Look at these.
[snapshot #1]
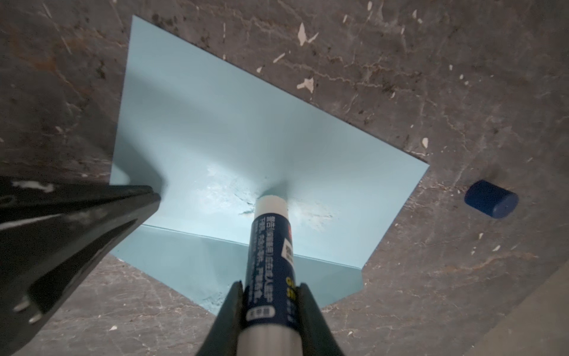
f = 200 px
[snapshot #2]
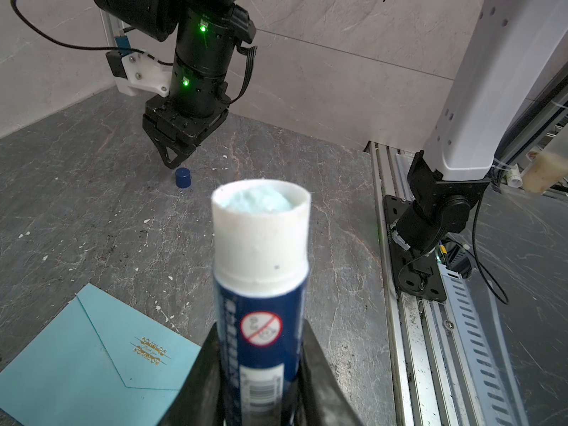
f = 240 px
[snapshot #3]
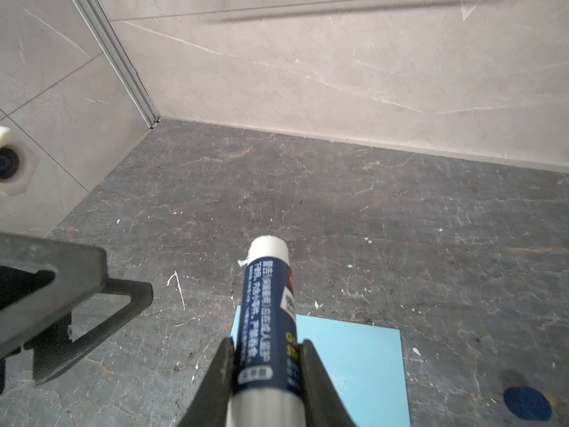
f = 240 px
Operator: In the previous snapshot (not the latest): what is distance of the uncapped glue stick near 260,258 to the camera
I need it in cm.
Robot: 5.1 centimetres
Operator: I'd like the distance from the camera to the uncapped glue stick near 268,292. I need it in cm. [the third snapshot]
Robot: 10.3 centimetres
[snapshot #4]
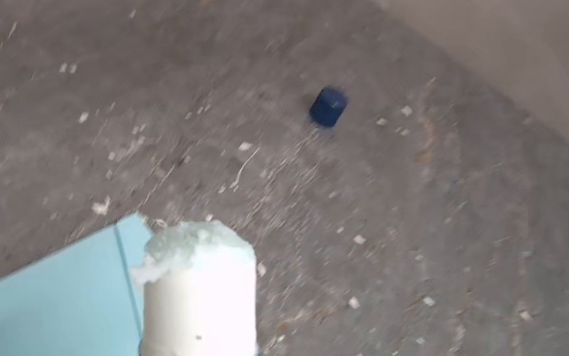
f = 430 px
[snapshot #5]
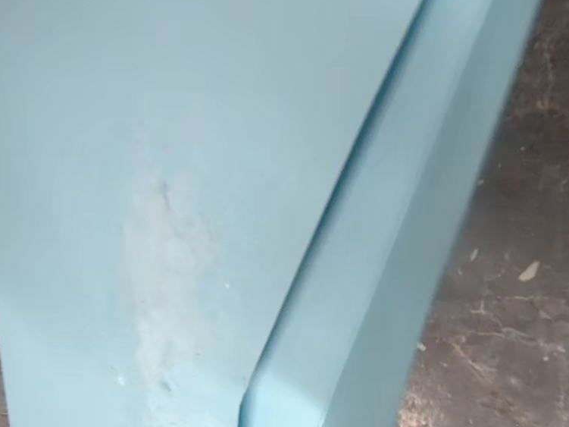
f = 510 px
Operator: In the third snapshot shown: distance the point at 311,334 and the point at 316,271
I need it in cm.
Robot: 8.5 centimetres
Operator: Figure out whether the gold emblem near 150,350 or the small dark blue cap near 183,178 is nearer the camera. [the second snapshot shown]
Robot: the gold emblem
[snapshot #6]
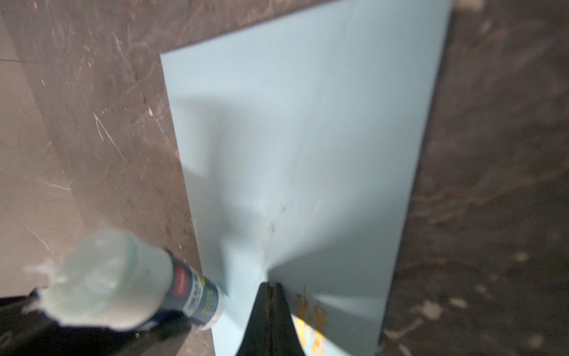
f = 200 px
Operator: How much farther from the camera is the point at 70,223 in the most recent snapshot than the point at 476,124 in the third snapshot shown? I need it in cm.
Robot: 6.7 centimetres
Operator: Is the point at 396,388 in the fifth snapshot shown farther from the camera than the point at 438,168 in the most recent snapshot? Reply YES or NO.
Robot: YES
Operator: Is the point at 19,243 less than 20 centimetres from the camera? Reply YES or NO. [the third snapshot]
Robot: YES
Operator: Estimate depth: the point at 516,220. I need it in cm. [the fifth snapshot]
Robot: 14.7 centimetres
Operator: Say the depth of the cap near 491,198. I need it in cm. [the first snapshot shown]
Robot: 17.8 centimetres
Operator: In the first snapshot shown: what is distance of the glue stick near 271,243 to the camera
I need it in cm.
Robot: 10.2 centimetres
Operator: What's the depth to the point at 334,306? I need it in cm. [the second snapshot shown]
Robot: 32.9 centimetres
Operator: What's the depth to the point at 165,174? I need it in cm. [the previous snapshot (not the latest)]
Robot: 16.9 centimetres
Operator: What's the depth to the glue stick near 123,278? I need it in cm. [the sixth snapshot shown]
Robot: 5.3 centimetres
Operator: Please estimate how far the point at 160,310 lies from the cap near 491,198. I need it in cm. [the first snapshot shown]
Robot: 30.4 centimetres
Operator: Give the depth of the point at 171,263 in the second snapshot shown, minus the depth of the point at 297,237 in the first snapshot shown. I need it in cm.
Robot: 14.4 centimetres
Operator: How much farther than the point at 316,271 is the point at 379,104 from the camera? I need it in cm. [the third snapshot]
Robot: 10.6 centimetres
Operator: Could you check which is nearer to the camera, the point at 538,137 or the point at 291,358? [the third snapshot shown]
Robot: the point at 291,358
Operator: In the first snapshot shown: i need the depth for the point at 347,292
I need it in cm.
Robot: 21.0 centimetres
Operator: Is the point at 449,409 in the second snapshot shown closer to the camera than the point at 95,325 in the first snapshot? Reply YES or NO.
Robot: NO
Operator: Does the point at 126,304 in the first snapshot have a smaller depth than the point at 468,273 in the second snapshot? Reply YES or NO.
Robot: YES
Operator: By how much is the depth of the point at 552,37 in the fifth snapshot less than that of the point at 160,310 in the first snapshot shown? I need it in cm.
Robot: 3.0 centimetres
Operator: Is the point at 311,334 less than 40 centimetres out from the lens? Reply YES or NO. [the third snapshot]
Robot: YES
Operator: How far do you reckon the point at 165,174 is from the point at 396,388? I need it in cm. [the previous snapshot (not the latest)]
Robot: 10.0 centimetres
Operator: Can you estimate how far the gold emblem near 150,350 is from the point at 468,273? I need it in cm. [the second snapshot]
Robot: 47.3 centimetres
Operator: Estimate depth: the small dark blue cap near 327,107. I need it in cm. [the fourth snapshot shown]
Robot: 37.9 centimetres
